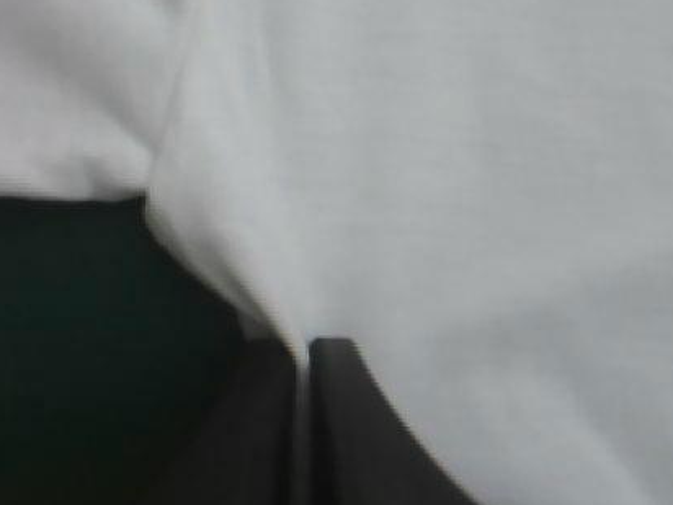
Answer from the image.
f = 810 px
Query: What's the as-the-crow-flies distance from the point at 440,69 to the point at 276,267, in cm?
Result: I'd say 4 centimeters.
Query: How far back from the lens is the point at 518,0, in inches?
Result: 5 inches from the camera.
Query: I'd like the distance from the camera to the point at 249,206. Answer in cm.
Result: I'd estimate 12 centimeters.
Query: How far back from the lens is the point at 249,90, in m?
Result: Roughly 0.12 meters.
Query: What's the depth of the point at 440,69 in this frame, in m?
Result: Its depth is about 0.13 meters.
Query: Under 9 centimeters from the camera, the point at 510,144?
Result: no
